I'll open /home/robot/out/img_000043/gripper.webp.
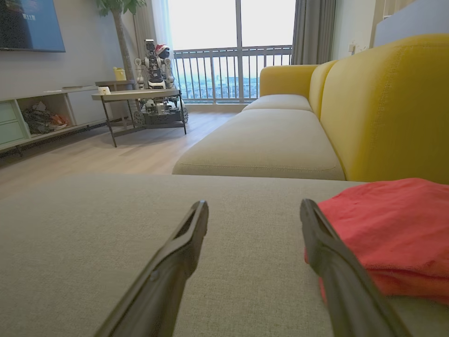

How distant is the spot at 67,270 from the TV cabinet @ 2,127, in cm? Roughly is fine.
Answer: 223cm
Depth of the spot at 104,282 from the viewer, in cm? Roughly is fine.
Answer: 28cm
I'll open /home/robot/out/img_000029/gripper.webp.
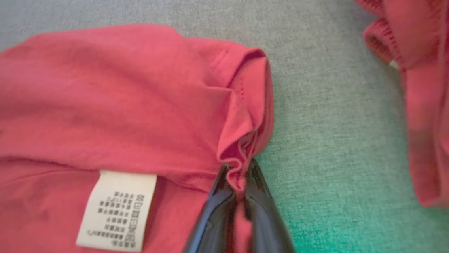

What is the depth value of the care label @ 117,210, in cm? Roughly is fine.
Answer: 9cm
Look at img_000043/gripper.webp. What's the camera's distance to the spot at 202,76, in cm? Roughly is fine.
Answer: 417cm
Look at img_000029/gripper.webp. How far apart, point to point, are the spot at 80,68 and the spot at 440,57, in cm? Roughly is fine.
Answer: 16cm
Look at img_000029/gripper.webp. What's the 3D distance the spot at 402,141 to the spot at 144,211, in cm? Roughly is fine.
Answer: 13cm
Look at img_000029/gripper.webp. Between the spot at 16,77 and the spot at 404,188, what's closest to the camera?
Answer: The spot at 404,188
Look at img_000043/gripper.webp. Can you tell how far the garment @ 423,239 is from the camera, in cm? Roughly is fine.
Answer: 20cm
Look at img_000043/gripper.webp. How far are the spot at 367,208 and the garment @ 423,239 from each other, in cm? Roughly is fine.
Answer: 7cm
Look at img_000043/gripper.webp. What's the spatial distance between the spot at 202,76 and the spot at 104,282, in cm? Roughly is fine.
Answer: 426cm
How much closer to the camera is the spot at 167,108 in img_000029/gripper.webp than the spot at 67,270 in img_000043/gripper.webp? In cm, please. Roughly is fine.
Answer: 20cm
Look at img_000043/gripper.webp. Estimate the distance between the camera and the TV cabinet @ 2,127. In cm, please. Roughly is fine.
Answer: 190cm
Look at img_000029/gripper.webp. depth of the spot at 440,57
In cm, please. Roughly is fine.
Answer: 6cm
